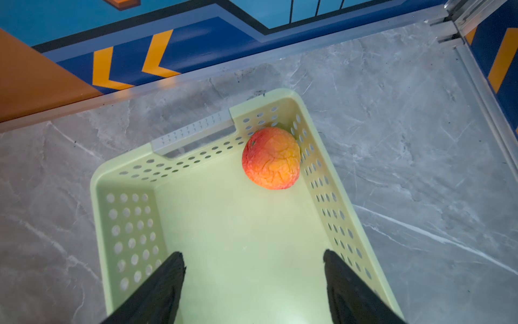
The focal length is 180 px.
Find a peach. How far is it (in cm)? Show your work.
Position in the image: (271, 158)
Edge pixels: (242, 156), (300, 159)
Size in the image = √((300 - 242)² + (159 - 156)²) = 58 px
Real size ≈ 6.3 cm
Depth = focal length × real size / size in the image = 180 × 6.3 / 58 = 19.6 cm
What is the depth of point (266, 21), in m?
0.256
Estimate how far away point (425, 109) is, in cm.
23.6
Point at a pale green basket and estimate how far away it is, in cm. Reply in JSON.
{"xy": [126, 224], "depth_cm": 18.6}
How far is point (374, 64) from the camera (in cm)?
25.4
